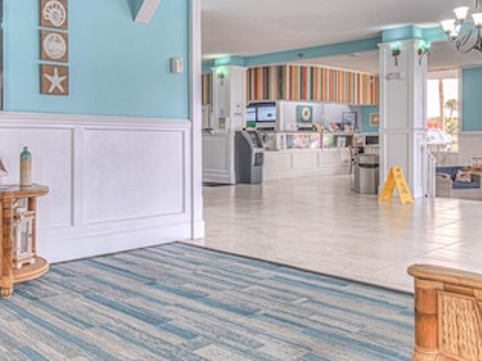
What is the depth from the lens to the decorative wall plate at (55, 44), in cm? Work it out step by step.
Opposite edges: (53, 30), (53, 62)
Actual size parallel to the image plane ≈ 25.0 cm
Size in the image = 62 - 30 = 32 px
Focal length ≈ 520 px
Distance = focal length · actual size / size in the image = 520 · 25.0 / 32 = 406.2 cm
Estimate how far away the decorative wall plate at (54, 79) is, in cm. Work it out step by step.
Opposite edges: (54, 64), (54, 95)
Actual size parallel to the image plane ≈ 24.6 cm
Size in the image = 95 - 64 = 31 px
Distance = focal length · actual size / size in the image = 520 · 24.6 / 31 = 412.6 cm
